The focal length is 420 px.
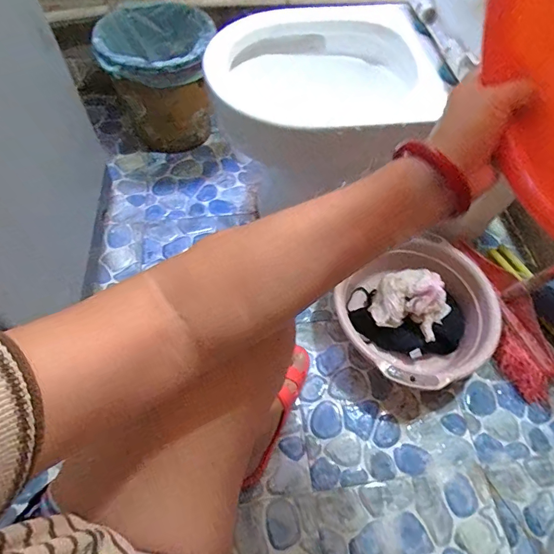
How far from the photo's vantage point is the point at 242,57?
72.9cm

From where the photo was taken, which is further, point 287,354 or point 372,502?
point 372,502

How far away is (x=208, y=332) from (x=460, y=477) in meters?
0.636

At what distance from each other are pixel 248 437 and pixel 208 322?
18.4cm

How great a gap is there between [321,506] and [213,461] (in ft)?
1.210

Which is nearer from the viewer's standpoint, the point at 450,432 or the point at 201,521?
the point at 201,521

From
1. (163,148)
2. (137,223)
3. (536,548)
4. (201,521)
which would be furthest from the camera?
(163,148)

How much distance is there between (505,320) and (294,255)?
63.5 centimetres

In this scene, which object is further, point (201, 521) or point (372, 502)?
point (372, 502)

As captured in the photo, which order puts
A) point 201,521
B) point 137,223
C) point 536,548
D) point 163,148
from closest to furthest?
point 201,521 < point 536,548 < point 137,223 < point 163,148

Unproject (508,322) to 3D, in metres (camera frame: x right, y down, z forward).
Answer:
(0.432, 0.084, 0.766)

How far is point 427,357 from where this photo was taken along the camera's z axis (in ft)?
2.646

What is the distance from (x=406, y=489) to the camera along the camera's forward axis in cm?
70.6

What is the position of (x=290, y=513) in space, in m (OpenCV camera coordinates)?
(0.022, 0.374, 0.683)

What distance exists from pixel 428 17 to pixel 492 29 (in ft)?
1.525

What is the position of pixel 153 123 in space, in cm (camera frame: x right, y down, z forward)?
(-30.5, -38.2, 101.9)

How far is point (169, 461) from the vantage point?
38.1 centimetres

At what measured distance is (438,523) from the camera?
682 mm

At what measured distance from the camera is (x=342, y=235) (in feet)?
0.981

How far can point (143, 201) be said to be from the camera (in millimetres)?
987

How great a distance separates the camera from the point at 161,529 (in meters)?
0.380

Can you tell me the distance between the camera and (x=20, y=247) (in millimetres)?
583

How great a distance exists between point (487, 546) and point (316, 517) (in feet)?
0.883
